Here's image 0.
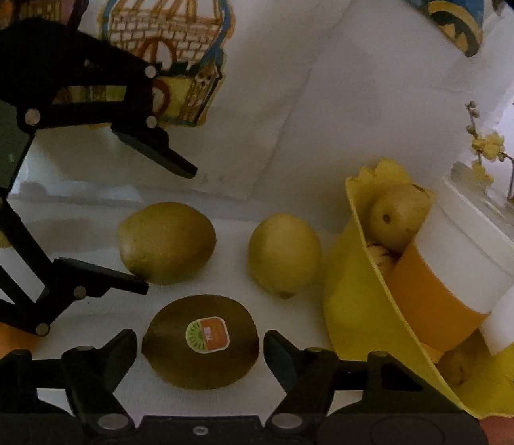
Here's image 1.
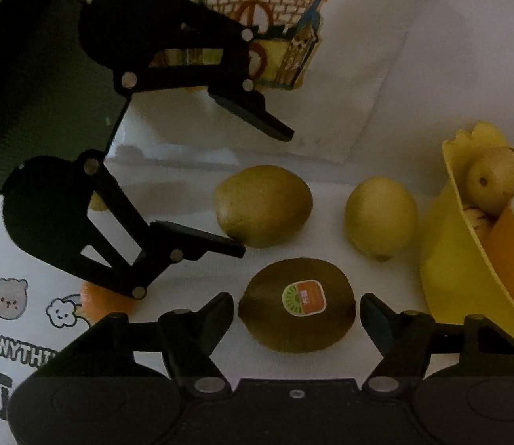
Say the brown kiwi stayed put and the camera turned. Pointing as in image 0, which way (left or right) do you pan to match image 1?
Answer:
left
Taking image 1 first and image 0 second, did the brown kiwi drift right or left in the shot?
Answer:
left
